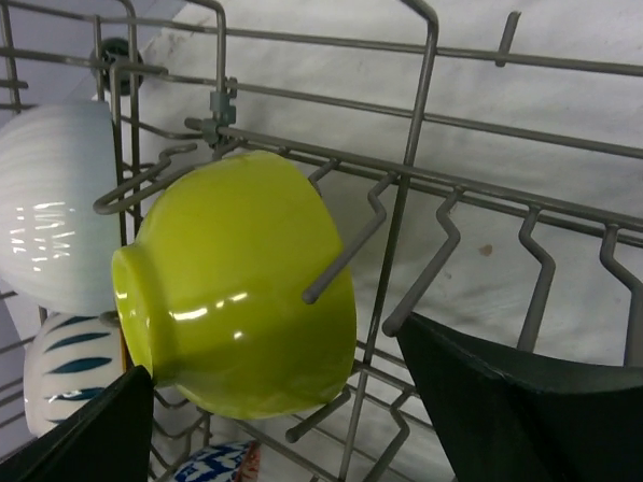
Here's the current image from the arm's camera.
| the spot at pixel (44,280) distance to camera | 18.6 cm |
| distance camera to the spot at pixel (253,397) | 12.9 cm |
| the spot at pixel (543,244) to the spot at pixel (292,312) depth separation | 4.4 cm |
